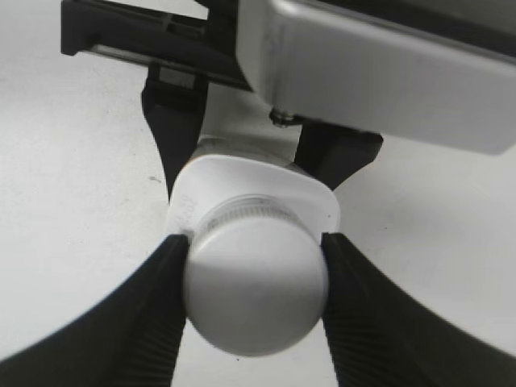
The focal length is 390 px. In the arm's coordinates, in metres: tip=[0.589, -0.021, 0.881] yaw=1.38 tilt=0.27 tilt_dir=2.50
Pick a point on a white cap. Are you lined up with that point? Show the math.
White cap: at (254, 293)
Where the gripper would land: (256, 262)
Gap right in the picture: about -0.005 m
Gap up in the picture: about 0.003 m
Picture right, in the arm's axes = (cos(yaw), sin(yaw)) = (cos(1.38), sin(1.38)) = (0.190, 0.982)
Picture up, in the arm's axes = (-sin(yaw), cos(yaw)) = (-0.982, 0.190)
Move = gap right * picture right + gap up * picture up = -0.005 * (0.190, 0.982) + 0.003 * (-0.982, 0.190) = (-0.004, -0.004) m
Goal = tip + move = (0.589, -0.021) + (-0.004, -0.004) = (0.585, -0.025) m
Distance to move = sqrt((-0.004)^2 + (-0.004)^2) = 0.006 m
Lined up (within 0.02 m)? 0.006 < 0.02, so yes
